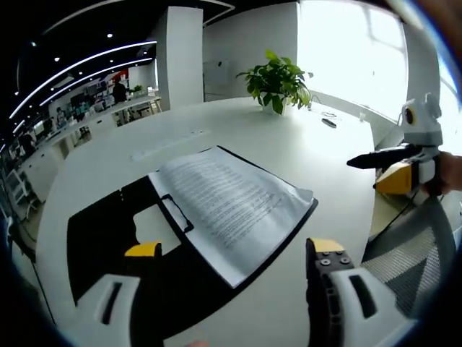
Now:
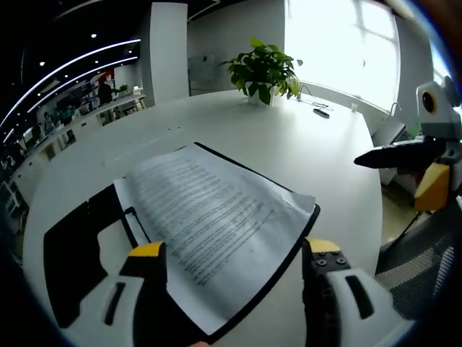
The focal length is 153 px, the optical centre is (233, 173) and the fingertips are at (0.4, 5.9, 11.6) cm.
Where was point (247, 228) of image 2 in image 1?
[262, 210]
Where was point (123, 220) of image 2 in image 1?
[160, 204]
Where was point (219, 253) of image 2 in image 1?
[242, 225]
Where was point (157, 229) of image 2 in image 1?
[194, 209]
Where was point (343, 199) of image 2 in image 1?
[339, 194]
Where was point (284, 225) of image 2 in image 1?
[289, 210]
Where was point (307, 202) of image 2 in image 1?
[307, 195]
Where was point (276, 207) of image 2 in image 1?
[283, 197]
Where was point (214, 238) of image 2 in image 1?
[238, 215]
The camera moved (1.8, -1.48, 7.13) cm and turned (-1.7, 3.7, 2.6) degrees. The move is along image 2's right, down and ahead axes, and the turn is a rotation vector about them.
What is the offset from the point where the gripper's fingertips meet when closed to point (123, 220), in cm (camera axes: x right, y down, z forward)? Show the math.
Match in image 1: (160, 204)
Lens distortion: too large to triangulate
Estimated depth ≈ 18.2 cm
Right of the camera ≈ -16.8 cm
Down from the camera ≈ 7.2 cm
From the fingertips = (right, down, depth) - fingertips = (-16.8, 7.2, 18.2) - (0.4, 5.9, 11.6) = (-17.2, 1.3, 6.6) cm
Is that point where the fingertips would close? no
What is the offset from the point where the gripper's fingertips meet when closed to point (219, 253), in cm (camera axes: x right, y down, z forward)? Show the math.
Match in image 1: (242, 225)
Lens distortion: too large to triangulate
Estimated depth ≈ 14.9 cm
Right of the camera ≈ -1.5 cm
Down from the camera ≈ 8.7 cm
From the fingertips = (right, down, depth) - fingertips = (-1.5, 8.7, 14.9) - (0.4, 5.9, 11.6) = (-1.9, 2.8, 3.3) cm
Is that point where the fingertips would close? no
